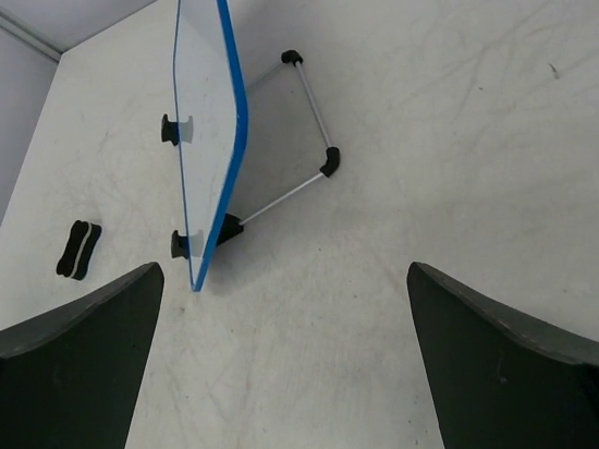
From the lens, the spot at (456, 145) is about 12.0in away.
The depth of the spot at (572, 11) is 11.6in.
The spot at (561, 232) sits 10.0in from the camera.
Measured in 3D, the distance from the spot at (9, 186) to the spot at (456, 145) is 31.2in.
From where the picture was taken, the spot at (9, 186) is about 30.0in away.
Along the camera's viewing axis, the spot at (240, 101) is 8.2in out.
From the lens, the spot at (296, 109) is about 15.7in away.
